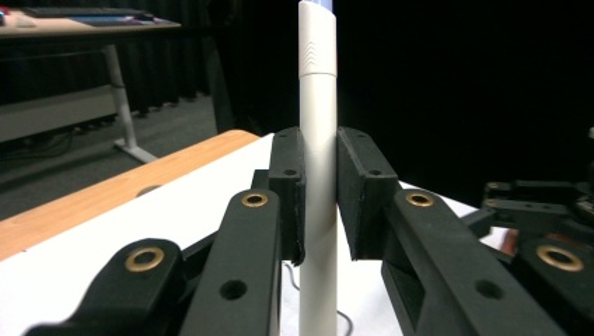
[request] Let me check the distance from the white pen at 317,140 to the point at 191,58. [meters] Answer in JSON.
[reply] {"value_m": 2.65}
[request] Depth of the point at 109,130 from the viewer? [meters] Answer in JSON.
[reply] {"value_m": 2.04}
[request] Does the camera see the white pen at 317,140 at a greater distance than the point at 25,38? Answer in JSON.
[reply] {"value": false}
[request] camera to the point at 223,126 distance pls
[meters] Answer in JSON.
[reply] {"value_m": 1.57}
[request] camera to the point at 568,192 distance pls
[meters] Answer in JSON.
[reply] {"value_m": 0.21}
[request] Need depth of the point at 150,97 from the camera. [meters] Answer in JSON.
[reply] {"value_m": 2.29}
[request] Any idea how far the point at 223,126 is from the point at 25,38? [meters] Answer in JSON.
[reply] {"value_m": 0.85}
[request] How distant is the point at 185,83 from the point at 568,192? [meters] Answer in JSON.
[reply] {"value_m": 2.63}
